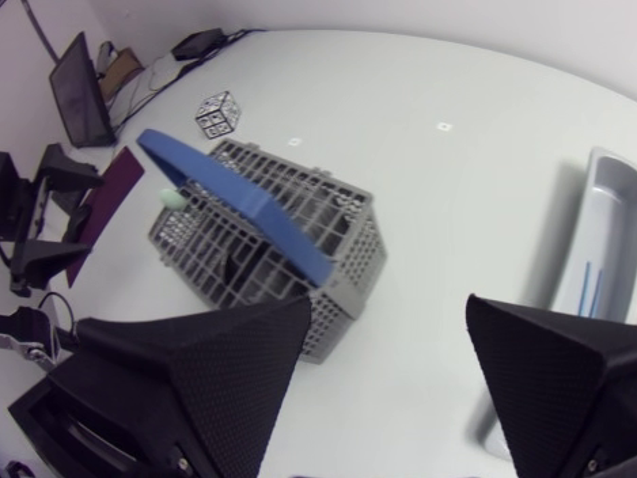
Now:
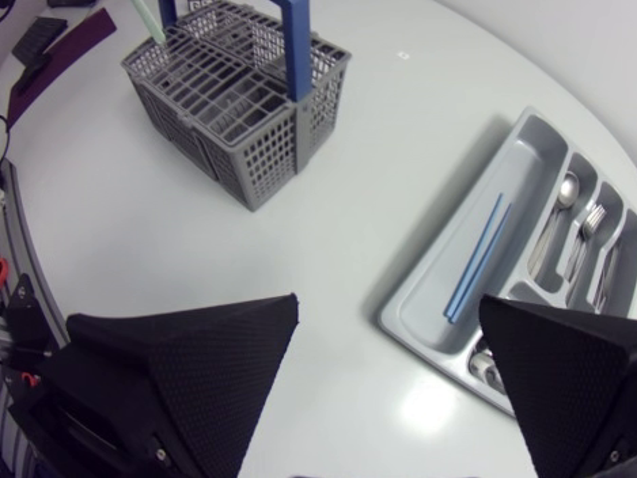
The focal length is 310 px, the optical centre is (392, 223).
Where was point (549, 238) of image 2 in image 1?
out of view
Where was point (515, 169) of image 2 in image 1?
[597, 221]
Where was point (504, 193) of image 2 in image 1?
[591, 260]
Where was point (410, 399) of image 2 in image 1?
out of view
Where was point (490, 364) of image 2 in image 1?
hidden
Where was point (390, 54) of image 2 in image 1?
[429, 130]
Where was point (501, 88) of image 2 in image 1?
[556, 125]
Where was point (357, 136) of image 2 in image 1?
[423, 248]
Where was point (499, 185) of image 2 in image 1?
[585, 252]
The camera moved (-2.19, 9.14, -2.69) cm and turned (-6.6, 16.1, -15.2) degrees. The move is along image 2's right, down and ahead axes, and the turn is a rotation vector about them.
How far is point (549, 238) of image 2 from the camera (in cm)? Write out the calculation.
Match in image 1: out of view, so can't triangulate
Depth ≈ 37.4 cm
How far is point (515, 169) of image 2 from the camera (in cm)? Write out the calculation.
Match in image 1: (597, 221)
Lens distortion: too large to triangulate
Depth ≈ 41.0 cm
